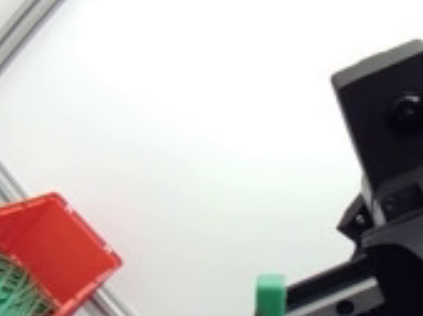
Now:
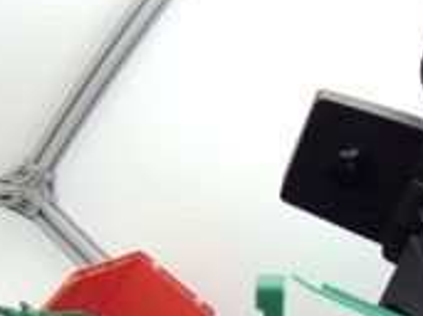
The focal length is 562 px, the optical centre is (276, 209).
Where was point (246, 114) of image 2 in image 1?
[178, 67]
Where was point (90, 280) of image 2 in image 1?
[3, 218]
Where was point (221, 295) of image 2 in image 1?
[130, 244]
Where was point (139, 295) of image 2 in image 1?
[50, 237]
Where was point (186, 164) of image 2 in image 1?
[112, 109]
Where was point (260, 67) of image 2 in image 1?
[200, 22]
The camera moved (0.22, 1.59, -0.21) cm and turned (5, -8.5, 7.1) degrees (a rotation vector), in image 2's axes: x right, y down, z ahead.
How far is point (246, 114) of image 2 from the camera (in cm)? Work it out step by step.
Same point in image 1: (178, 67)
Lens distortion: too large to triangulate
Depth by eye ≈ 86.6 cm
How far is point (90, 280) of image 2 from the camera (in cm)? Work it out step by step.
Same point in image 1: (3, 218)
Lens distortion: too large to triangulate
Depth by eye ≈ 64.6 cm
